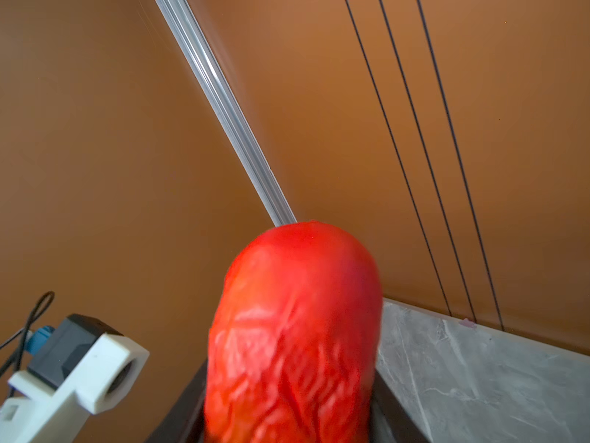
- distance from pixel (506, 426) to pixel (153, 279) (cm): 57
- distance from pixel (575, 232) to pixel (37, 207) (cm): 73
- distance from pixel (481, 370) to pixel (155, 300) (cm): 56
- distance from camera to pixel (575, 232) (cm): 28
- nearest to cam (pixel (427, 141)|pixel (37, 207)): pixel (427, 141)
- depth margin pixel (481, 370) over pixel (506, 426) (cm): 6
